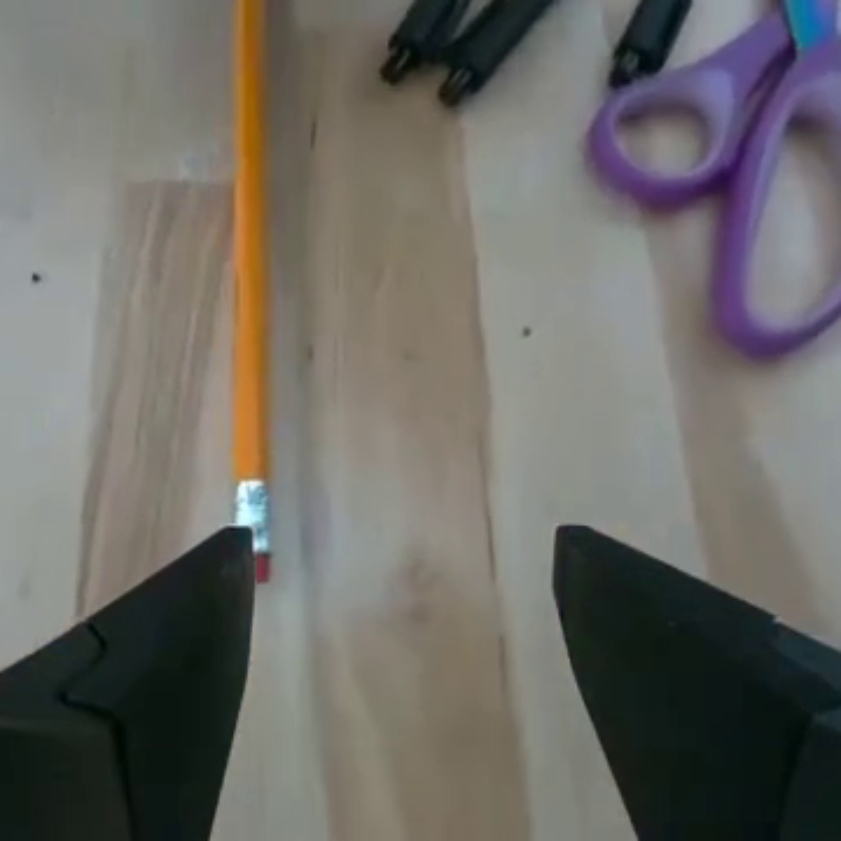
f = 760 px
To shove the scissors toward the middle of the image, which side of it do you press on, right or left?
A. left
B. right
B

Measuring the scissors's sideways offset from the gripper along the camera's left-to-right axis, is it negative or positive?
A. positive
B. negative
A

